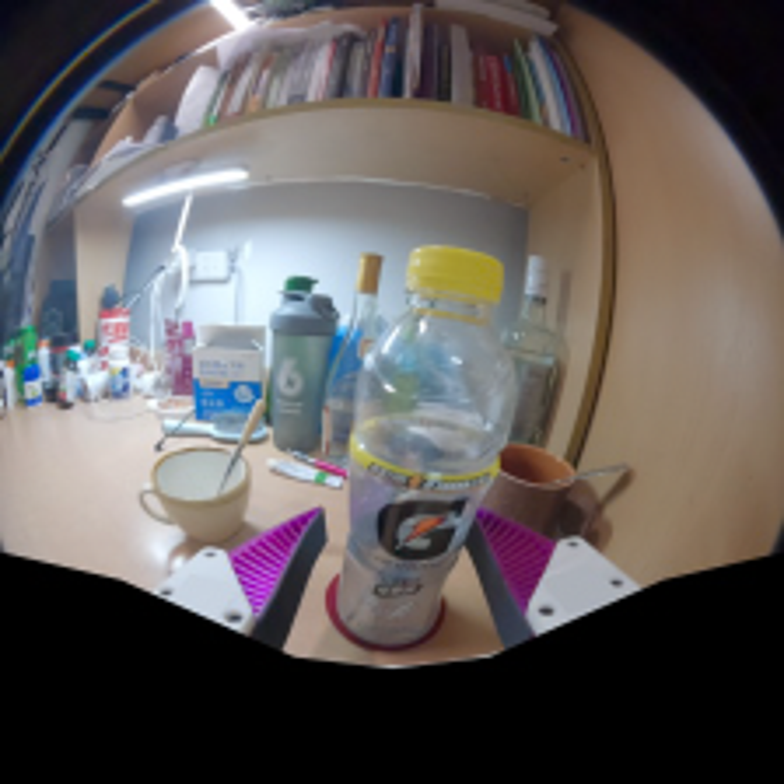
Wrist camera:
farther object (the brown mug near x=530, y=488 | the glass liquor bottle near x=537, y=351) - the glass liquor bottle
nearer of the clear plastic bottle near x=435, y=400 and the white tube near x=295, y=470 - the clear plastic bottle
